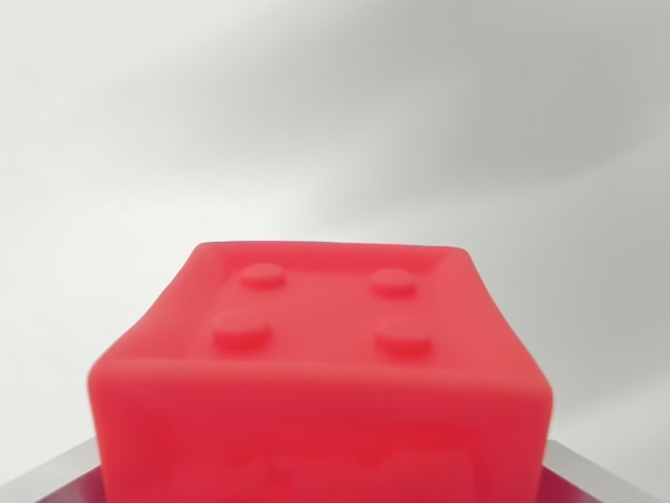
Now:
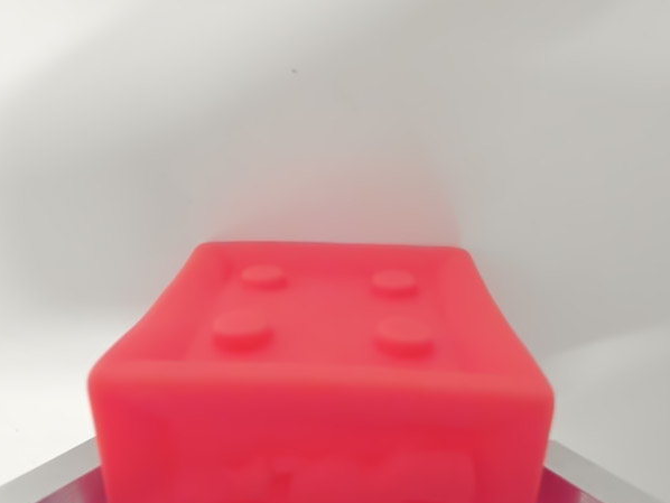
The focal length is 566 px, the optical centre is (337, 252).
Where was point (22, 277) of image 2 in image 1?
out of view
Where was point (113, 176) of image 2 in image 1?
[1, 66]
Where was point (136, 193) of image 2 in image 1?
[11, 75]
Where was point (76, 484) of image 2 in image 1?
moved
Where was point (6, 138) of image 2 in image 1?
out of view
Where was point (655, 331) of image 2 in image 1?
[274, 162]
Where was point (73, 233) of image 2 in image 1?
out of view
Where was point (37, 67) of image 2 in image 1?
out of view
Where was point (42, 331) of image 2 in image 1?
out of view
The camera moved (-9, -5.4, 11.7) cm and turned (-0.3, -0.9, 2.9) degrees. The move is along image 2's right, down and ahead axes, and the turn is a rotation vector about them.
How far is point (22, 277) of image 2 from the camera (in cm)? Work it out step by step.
Match in image 1: out of view, so can't triangulate
Depth by eye: about 11.6 cm
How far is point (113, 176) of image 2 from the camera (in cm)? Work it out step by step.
Match in image 1: (1, 66)
Lens distortion: small
Corrected for the turn = (1, 66) rotated by (0.3, 0.9, -2.9) degrees = (3, 81)
Disparity in x = 3 - 113 = -110 px
Pixels from centre = 3 - 337 = -334 px
Depth = (focal length * move right - pixels from centre * move ahead) / disparity = (566 * (-9) - (-334) * 11.7) / (-110) = (-5094 - (-3907.8)) / (-110) = -1186.2 / (-110) = 10.8 cm
